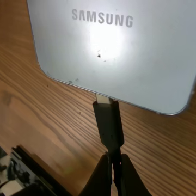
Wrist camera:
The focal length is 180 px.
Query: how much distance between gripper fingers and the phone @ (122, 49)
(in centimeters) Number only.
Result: 6.1
